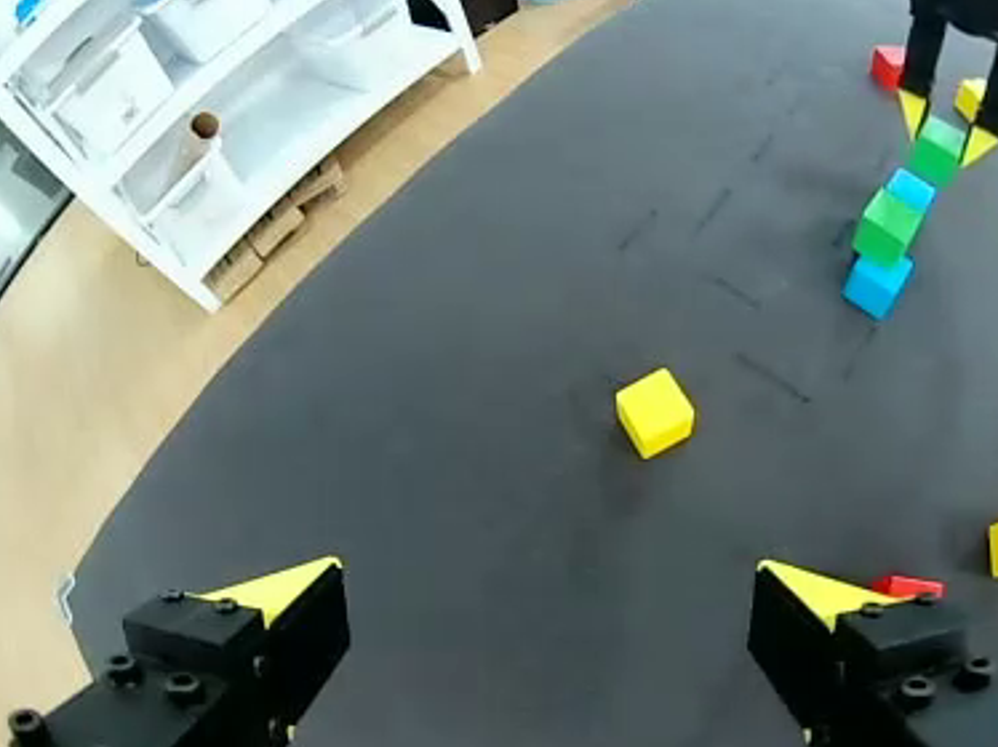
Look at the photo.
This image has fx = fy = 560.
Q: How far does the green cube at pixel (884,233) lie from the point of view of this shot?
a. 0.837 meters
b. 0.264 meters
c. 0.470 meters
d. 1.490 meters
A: b.
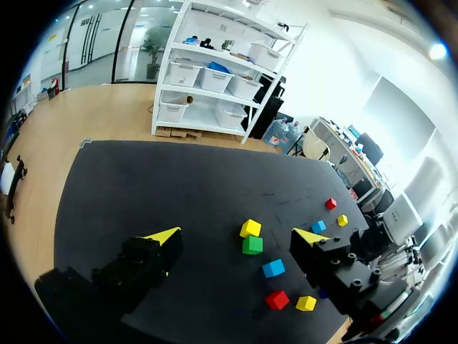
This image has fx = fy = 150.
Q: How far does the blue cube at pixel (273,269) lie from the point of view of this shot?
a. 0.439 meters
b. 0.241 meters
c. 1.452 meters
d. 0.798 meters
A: b.
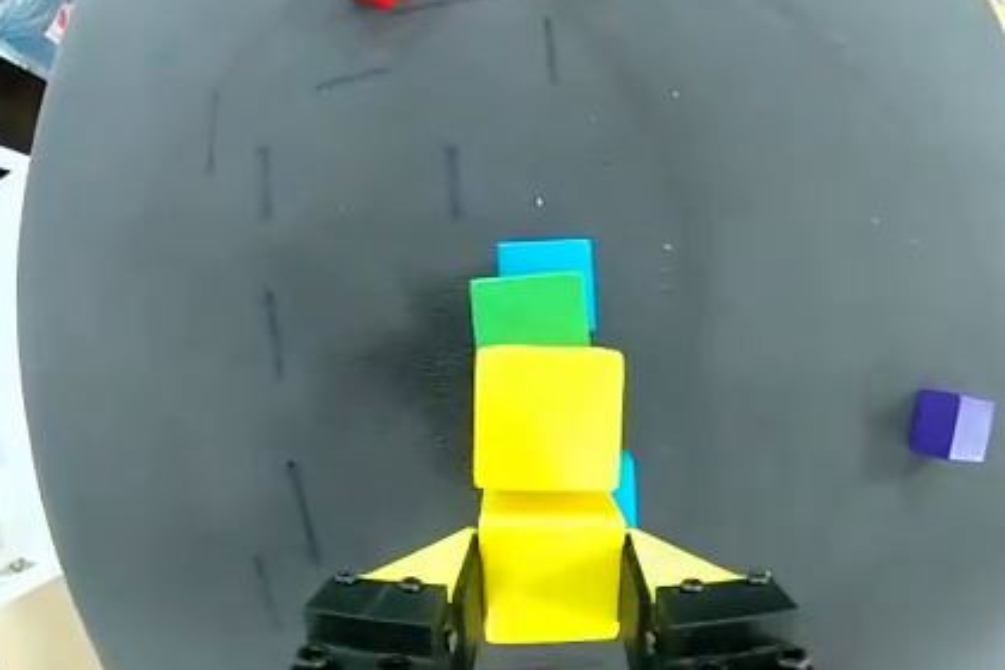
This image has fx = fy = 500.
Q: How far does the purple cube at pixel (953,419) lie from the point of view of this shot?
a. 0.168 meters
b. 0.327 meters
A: a.
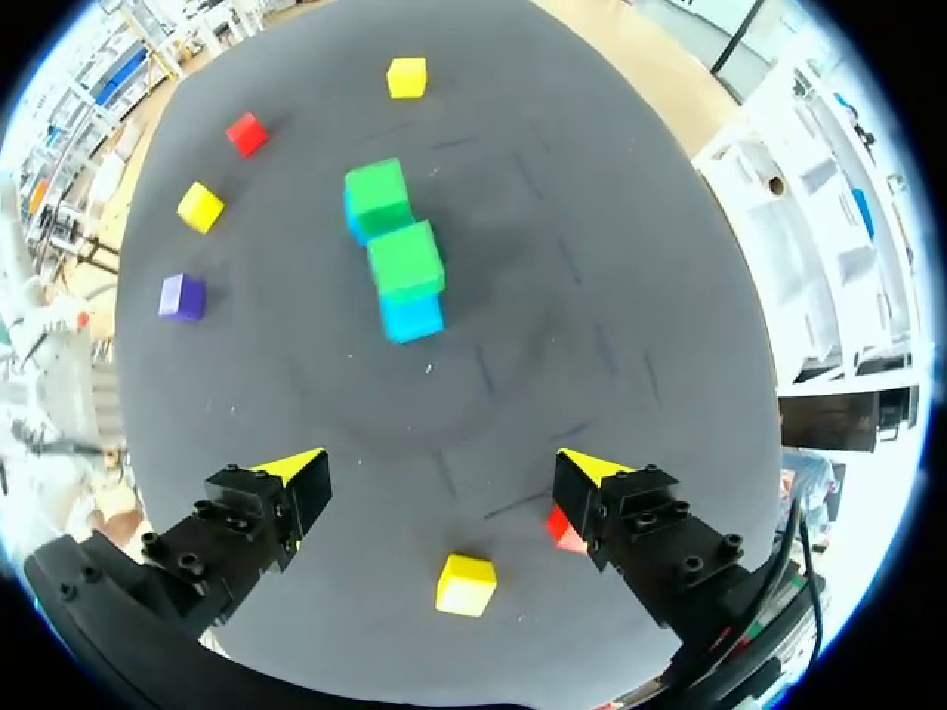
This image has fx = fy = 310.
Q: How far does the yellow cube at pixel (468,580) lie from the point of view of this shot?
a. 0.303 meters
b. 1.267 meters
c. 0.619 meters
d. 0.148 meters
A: d.
